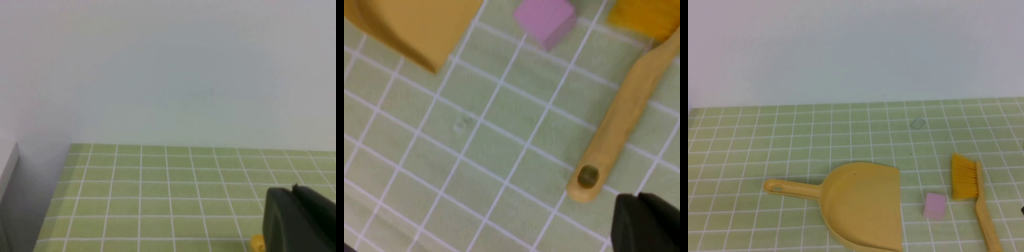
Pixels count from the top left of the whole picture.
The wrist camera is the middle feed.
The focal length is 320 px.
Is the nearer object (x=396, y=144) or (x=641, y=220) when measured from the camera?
(x=641, y=220)

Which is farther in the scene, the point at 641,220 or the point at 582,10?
the point at 582,10

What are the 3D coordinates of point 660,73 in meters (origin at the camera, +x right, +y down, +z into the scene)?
(0.120, -0.048, 0.259)

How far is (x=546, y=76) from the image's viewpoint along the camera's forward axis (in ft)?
0.906

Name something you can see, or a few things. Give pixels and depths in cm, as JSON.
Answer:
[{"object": "cube", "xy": [544, 19], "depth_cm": 27.4}, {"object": "brush handle", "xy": [588, 181], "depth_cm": 27.1}]

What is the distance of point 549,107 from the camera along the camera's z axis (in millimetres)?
275

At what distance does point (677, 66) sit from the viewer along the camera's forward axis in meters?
0.260

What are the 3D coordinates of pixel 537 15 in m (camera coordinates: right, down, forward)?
(0.023, -0.101, 0.276)

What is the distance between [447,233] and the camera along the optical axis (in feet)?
0.953

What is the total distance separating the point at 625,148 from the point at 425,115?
178 mm

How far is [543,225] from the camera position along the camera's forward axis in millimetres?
276

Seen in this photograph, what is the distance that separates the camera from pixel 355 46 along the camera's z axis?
30.9 centimetres

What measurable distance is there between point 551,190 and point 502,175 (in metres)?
0.044

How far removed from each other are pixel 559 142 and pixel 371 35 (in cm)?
20.6

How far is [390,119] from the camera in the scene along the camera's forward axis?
29.9cm

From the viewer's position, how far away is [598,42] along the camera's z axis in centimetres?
27.2

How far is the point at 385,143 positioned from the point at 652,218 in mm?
260
